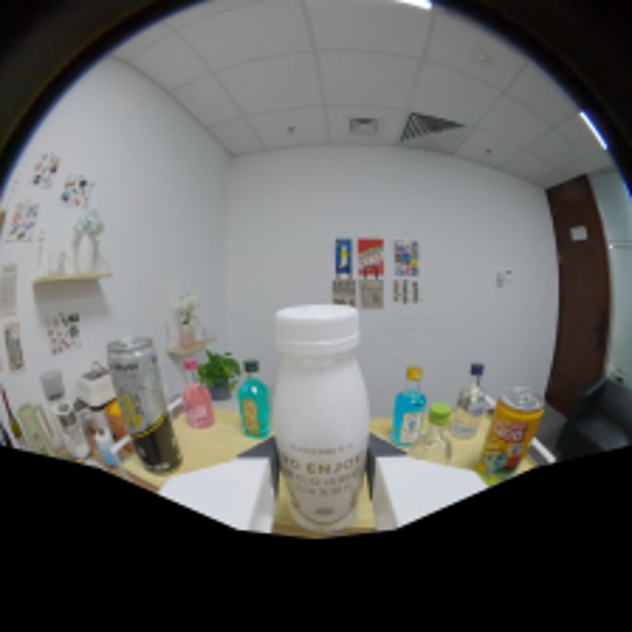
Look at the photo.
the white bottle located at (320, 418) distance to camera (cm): 9.0
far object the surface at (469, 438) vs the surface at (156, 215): surface at (156, 215)
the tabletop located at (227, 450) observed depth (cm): 25.3
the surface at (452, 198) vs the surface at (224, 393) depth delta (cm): 39.8
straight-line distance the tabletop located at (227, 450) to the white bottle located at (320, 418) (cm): 23.0
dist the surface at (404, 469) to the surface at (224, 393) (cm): 147.9
